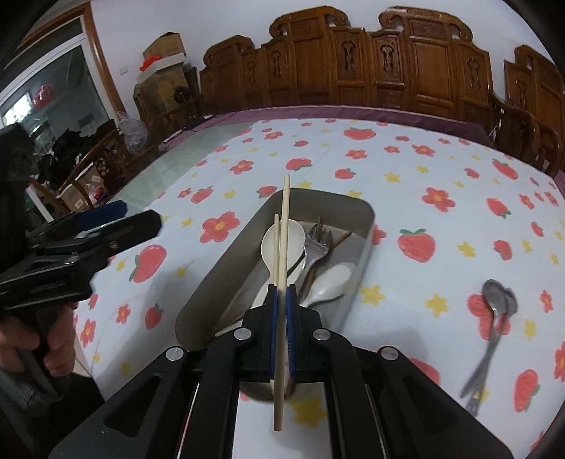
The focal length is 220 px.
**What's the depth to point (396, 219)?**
Roughly 25.6cm.

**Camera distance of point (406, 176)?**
Roughly 31.1cm.

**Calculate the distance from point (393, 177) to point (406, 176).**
Roughly 2.7cm.

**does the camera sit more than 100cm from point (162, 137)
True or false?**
True.

